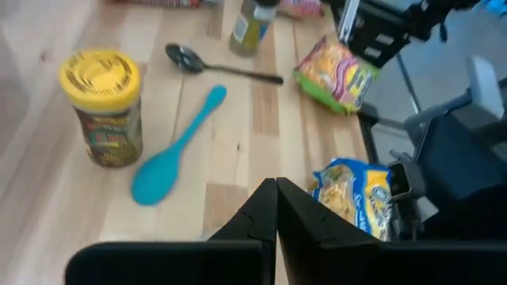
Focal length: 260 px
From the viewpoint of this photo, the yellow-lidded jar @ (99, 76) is 6.6 inches away.
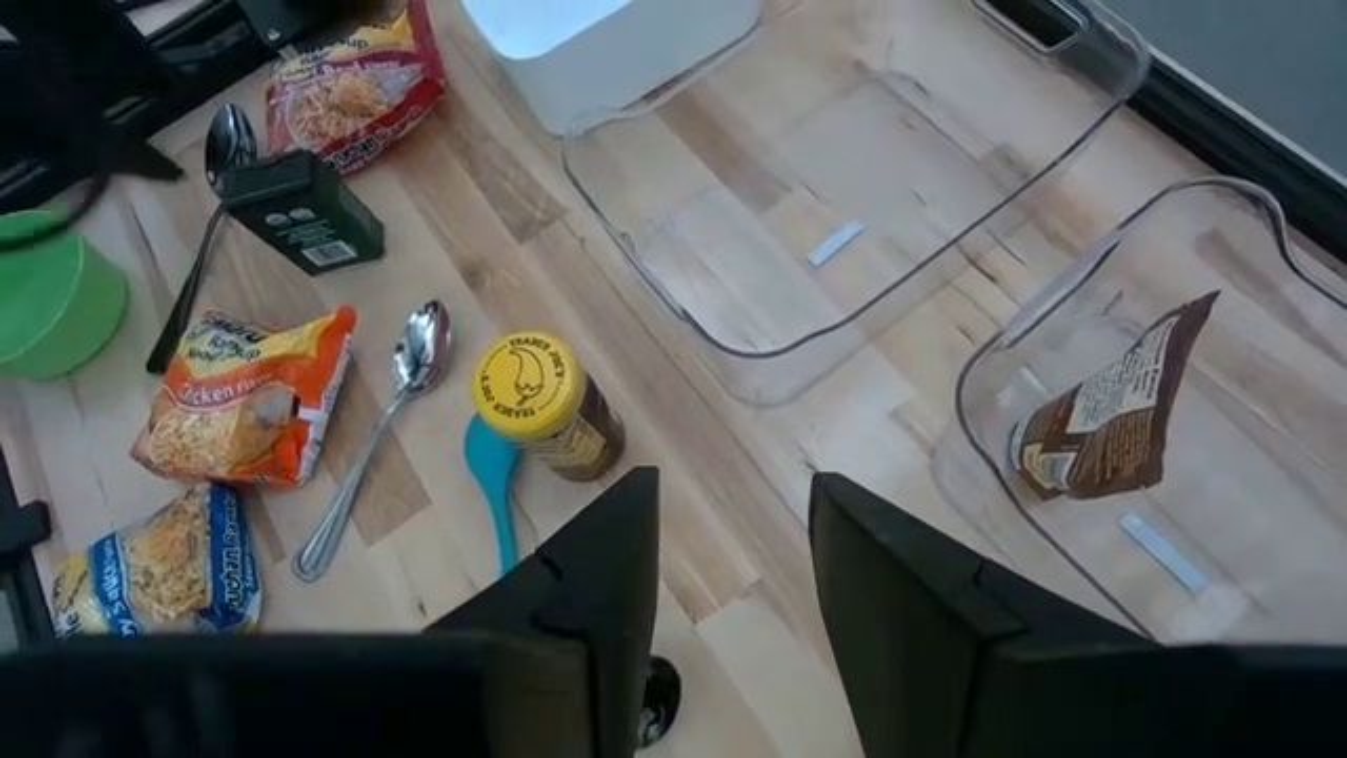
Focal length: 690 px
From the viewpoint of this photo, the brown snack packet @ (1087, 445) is 11.5 inches away.
